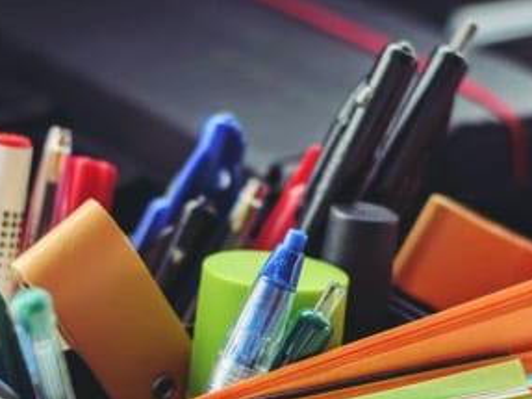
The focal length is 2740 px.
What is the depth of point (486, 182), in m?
1.06
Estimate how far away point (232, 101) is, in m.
1.08
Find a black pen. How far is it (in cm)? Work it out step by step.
Location: (356, 136)
Edges: (306, 232), (406, 43)
Apparent size = √((406 - 306)² + (232 - 43)²) = 214 px
Actual size ≈ 7.1 cm
Depth = focal length × actual size / apparent size = 2740 × 7.1 / 214 = 90.9 cm
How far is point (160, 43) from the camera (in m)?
1.14
